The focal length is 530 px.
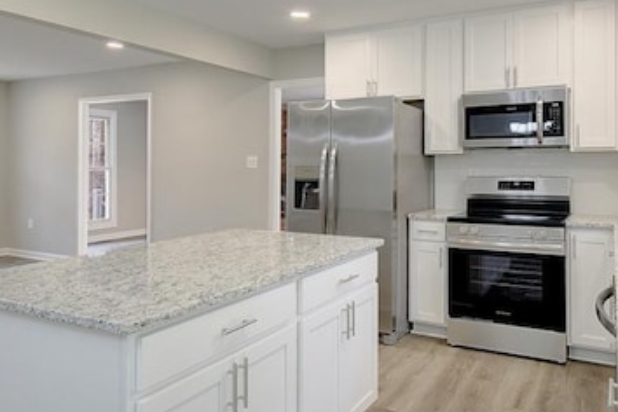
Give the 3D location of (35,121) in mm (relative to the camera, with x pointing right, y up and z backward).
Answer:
(-3697, 1168, -7223)

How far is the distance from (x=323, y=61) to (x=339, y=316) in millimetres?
3180

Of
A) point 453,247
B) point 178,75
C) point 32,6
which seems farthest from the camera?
point 178,75

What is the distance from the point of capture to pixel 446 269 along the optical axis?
12.7ft

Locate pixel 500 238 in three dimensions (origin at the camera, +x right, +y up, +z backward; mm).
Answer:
(1291, -207, -3596)

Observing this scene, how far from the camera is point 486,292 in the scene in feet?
12.2

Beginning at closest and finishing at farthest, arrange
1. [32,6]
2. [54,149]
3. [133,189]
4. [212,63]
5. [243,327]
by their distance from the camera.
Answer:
1. [243,327]
2. [32,6]
3. [212,63]
4. [54,149]
5. [133,189]

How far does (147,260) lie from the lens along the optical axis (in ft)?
7.11

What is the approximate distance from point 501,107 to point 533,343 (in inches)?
63.9

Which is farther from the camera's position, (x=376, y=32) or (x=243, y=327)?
(x=376, y=32)

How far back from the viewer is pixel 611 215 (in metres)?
3.80

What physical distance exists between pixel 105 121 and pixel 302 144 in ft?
18.4

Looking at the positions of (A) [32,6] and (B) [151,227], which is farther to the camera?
(B) [151,227]

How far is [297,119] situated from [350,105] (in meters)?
0.47

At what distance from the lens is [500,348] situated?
369cm

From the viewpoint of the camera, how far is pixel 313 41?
4847mm

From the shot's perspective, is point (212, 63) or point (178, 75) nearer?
point (212, 63)

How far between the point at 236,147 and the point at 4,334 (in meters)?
3.97

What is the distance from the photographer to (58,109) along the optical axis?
699 cm

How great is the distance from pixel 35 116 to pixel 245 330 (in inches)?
263

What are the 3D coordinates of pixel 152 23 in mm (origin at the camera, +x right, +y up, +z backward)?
(-1161, 1365, -3872)

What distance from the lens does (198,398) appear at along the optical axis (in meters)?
1.61

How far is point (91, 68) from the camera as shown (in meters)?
6.45
